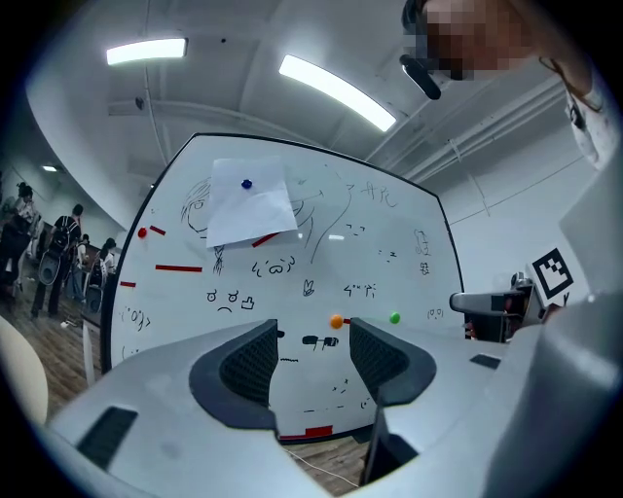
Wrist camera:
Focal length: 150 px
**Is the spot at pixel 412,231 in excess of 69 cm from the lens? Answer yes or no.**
No

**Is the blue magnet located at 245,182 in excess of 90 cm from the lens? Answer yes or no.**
No

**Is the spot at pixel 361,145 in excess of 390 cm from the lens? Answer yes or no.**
No

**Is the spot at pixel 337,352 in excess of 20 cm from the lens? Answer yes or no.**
Yes

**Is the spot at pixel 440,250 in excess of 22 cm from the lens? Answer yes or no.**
Yes

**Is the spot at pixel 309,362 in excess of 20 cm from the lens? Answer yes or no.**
Yes

